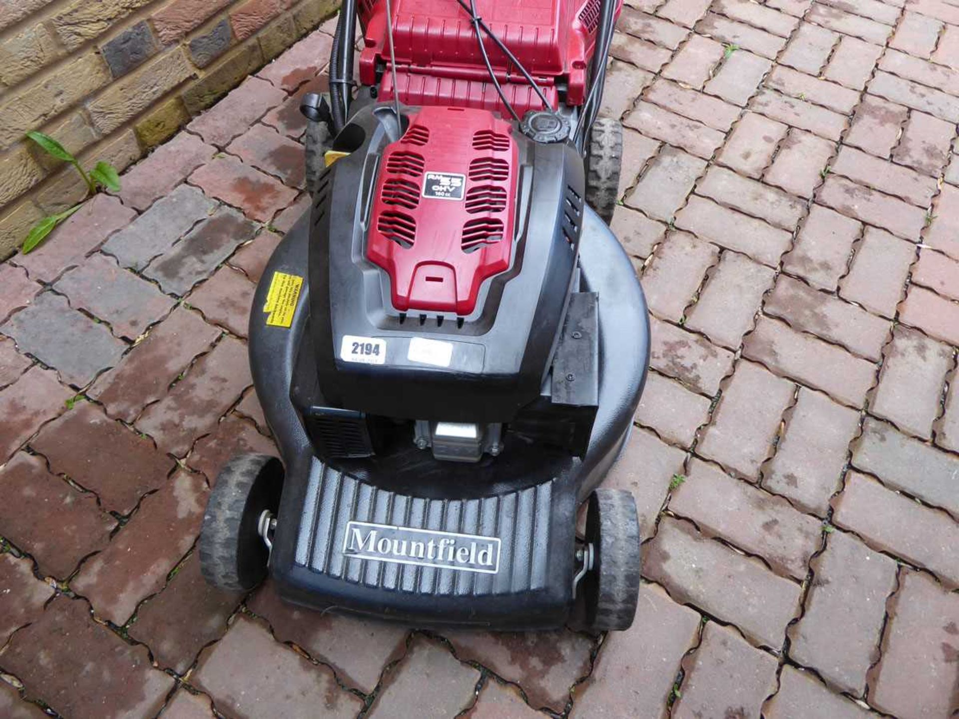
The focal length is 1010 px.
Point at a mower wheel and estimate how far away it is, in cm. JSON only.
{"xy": [239, 522], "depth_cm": 113.3}
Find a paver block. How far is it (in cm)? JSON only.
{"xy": [721, 582], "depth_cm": 128.7}
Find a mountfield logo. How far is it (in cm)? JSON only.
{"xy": [422, 546], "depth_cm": 110.8}
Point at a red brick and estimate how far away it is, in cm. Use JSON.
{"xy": [843, 612], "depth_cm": 127.2}
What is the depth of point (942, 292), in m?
1.606
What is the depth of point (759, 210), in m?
1.690
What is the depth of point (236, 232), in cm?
161.5
